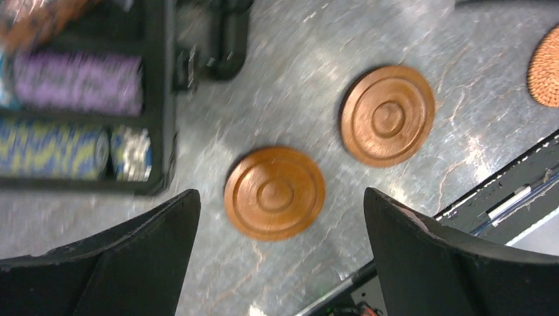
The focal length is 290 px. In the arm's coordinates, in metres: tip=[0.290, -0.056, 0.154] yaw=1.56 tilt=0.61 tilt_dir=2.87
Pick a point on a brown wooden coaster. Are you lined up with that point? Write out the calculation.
Brown wooden coaster: at (274, 187)
Where the gripper would land, going straight down: (255, 135)
Offset right in the image ~ 0.018 m
Offset up in the image ~ -0.056 m
Image right, in the arm's axes = (cos(yaw), sin(yaw)) = (cos(1.56), sin(1.56)) = (0.011, 1.000)
Image up, in the arm's axes = (-sin(yaw), cos(yaw)) = (-1.000, 0.011)
Move = offset right * image right + offset up * image up = 0.018 * (0.011, 1.000) + (-0.056) * (-1.000, 0.011) = (0.056, 0.017) m
Target = tip + move = (0.290, -0.056) + (0.056, 0.017) = (0.346, -0.039) m
Distance to move = sqrt(0.056**2 + 0.017**2) = 0.059 m
Lined up (within 0.02 m)? 0.059 >= 0.02, so no
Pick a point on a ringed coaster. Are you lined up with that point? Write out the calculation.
Ringed coaster: at (544, 64)
Where the gripper would land, going straight down: (255, 135)
Offset right in the image ~ 0.334 m
Offset up in the image ~ 0.070 m
Image right, in the arm's axes = (cos(yaw), sin(yaw)) = (cos(1.56), sin(1.56)) = (0.011, 1.000)
Image up, in the arm's axes = (-sin(yaw), cos(yaw)) = (-1.000, 0.011)
Move = offset right * image right + offset up * image up = 0.334 * (0.011, 1.000) + 0.070 * (-1.000, 0.011) = (-0.066, 0.335) m
Target = tip + move = (0.290, -0.056) + (-0.066, 0.335) = (0.224, 0.279) m
Distance to move = sqrt((-0.066)**2 + 0.335**2) = 0.341 m
Lined up (within 0.02 m)? 0.341 >= 0.02, so no
